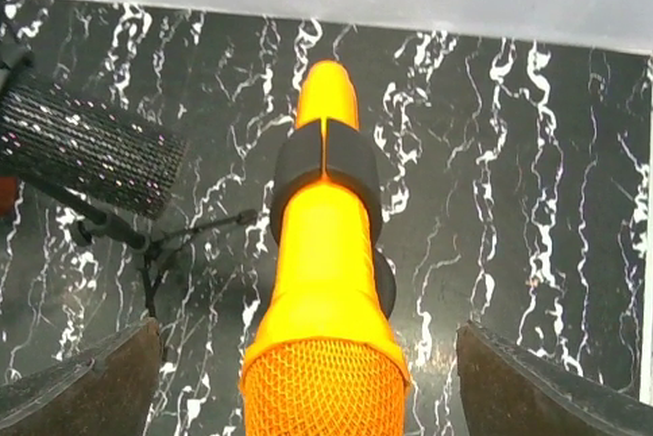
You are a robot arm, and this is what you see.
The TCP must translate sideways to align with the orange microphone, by 0.005 m to the right.
